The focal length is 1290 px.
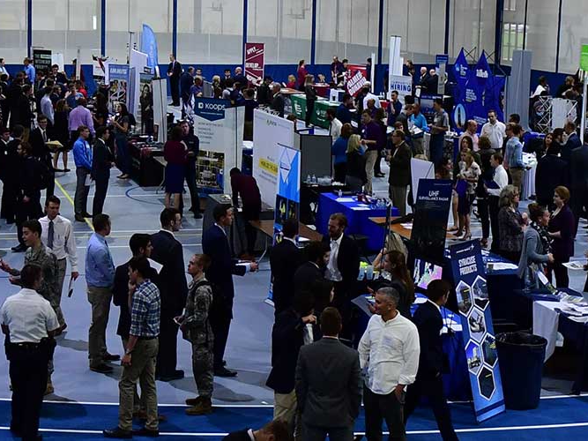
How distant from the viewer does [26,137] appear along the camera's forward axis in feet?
71.1

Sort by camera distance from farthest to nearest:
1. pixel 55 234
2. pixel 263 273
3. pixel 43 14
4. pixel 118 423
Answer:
pixel 43 14 > pixel 263 273 > pixel 55 234 > pixel 118 423

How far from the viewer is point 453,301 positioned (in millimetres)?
11874

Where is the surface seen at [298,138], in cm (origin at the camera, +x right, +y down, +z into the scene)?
(7, -126, 1982)

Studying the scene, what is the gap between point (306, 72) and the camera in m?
43.4

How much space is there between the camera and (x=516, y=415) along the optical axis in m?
11.6

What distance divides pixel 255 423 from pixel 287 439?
3484mm

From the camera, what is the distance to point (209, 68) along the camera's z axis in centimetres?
4513

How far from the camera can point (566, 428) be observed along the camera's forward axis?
11292mm

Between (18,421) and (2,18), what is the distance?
34.4m

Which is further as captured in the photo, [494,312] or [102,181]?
[102,181]

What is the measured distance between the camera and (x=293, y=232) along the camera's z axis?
12.9 m

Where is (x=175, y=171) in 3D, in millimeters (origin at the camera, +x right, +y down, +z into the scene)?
(-1815, -752, 19826)

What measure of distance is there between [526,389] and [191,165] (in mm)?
9659

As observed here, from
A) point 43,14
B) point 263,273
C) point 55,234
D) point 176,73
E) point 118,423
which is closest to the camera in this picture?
point 118,423

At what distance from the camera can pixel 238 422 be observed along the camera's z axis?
11.2 meters

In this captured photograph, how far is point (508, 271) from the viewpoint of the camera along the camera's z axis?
13.6 m

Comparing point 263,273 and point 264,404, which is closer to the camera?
point 264,404

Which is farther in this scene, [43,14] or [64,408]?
[43,14]

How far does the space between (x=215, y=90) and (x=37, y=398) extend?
2178 centimetres

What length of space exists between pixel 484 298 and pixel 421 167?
21.3 ft

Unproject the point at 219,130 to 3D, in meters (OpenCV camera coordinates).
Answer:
(-1.16, -1.40, 20.26)

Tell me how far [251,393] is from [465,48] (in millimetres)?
34127
